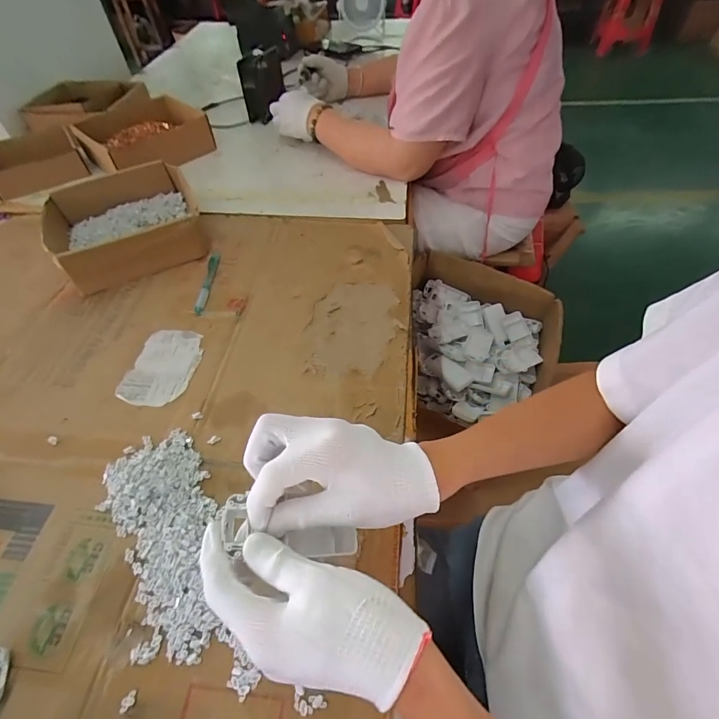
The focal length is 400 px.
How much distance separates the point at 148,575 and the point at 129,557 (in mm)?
27

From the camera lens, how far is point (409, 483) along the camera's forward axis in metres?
0.28

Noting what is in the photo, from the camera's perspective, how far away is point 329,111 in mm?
740

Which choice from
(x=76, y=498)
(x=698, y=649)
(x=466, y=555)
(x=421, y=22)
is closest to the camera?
(x=698, y=649)

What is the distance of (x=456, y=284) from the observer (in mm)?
845

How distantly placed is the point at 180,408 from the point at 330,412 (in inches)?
6.89

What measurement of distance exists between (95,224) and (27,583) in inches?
21.25

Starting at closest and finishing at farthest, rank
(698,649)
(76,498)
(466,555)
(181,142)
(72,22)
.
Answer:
1. (698,649)
2. (76,498)
3. (466,555)
4. (181,142)
5. (72,22)

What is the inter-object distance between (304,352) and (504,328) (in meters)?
0.44

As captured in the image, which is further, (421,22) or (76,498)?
(421,22)

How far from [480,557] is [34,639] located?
0.43 meters

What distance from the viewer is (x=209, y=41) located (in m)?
1.08

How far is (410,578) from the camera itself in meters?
0.36

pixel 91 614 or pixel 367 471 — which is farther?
pixel 91 614

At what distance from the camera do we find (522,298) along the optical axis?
2.603ft

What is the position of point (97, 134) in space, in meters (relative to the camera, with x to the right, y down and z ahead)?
(-0.520, -0.444, 0.798)

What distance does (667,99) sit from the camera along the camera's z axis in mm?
2030

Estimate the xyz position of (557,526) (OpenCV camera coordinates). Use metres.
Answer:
(0.207, 0.175, 0.417)

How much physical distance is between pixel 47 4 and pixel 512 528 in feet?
5.05

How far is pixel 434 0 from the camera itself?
0.58 m

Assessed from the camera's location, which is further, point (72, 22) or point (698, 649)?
point (72, 22)

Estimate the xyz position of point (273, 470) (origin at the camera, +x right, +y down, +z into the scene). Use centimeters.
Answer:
(-5.7, 7.5, 26.7)

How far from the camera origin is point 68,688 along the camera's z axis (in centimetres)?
31.3
